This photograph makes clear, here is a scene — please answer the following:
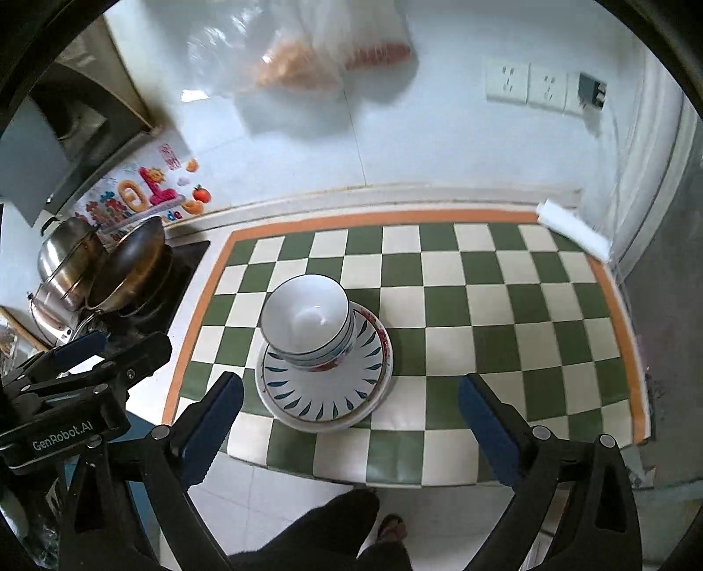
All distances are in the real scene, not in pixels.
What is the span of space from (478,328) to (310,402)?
0.257 meters

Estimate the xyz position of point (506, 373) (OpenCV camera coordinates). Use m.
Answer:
(0.210, 0.101, 0.316)

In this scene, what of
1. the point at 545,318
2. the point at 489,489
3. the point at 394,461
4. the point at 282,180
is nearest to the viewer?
the point at 394,461

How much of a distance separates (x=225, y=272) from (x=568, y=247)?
28.55 inches

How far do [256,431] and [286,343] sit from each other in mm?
169

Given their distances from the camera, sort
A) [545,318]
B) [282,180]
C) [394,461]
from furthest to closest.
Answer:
[282,180] > [545,318] > [394,461]

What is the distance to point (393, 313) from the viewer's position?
41.2 cm

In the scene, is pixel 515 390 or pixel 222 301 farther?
pixel 222 301

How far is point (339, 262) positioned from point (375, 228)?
0.345 feet

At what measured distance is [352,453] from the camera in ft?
1.009

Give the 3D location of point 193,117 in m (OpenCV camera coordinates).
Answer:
(-0.341, -0.392, 0.415)

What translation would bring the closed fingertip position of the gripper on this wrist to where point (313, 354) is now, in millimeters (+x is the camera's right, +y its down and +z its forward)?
(-41, 22, 150)

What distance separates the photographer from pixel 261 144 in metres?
0.484

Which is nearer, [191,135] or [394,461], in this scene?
[394,461]

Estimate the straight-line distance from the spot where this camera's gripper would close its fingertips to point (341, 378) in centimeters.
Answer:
23.2

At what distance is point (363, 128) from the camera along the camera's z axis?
0.439 meters

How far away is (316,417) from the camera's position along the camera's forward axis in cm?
32.4

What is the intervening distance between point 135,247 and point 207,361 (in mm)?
461

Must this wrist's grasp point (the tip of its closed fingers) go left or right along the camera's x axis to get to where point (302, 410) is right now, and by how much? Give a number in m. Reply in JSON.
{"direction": "left", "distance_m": 0.065}

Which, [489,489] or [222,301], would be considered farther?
[489,489]

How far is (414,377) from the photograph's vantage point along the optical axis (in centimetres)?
34.9

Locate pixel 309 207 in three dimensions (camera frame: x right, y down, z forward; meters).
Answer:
(-0.097, -0.214, 0.603)

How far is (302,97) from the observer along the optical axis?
1.278 feet

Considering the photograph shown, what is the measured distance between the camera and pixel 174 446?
2.37 inches

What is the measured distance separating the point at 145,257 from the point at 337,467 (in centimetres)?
54.8

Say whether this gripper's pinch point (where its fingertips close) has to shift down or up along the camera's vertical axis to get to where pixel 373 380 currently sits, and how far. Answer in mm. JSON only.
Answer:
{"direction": "down", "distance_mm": 66}

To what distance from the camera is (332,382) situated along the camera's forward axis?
0.351 m
